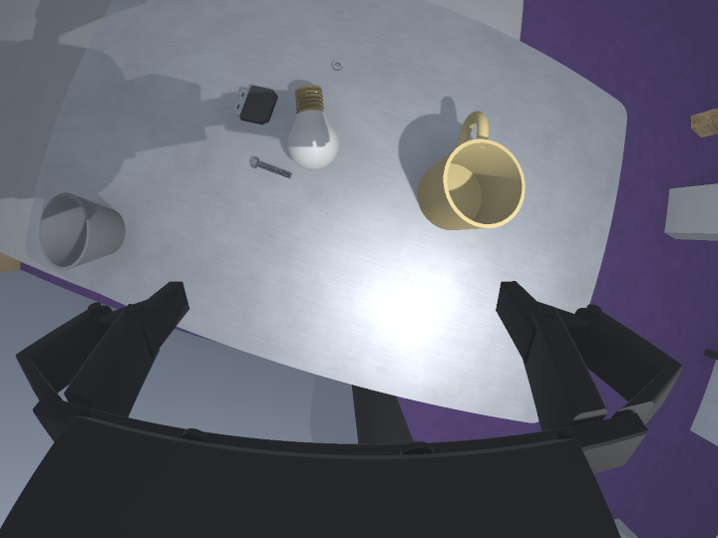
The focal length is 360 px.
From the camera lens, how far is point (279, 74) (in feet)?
1.05

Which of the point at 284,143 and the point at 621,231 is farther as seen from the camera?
the point at 621,231

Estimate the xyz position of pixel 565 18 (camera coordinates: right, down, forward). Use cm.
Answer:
(86.2, -104.5, 105.5)

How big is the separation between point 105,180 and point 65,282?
3.599 feet

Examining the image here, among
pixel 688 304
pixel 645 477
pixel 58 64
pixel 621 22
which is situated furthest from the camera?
pixel 645 477

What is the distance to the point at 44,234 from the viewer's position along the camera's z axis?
248 millimetres

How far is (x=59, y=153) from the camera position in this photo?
12.15 inches

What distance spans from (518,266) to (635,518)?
7.744 feet

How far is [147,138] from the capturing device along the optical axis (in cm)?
31.7

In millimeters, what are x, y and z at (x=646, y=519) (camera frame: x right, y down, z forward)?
(1836, 1600, 1342)

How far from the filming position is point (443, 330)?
354mm

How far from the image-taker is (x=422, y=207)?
13.11 inches

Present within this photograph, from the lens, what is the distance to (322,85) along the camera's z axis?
32.5 centimetres

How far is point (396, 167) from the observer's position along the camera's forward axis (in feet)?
1.10

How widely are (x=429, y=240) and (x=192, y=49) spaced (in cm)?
33.1

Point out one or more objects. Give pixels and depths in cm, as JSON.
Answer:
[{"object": "cup", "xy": [72, 231], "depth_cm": 28.7}, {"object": "bolt", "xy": [268, 167], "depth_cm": 32.3}, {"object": "nut", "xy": [337, 63], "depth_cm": 32.1}, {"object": "bulb", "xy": [312, 131], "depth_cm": 28.5}, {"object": "plug", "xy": [255, 105], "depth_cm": 31.3}, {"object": "mug", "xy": [473, 182], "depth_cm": 33.9}]

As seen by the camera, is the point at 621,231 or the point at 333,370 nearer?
the point at 333,370

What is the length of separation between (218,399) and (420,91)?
737 millimetres
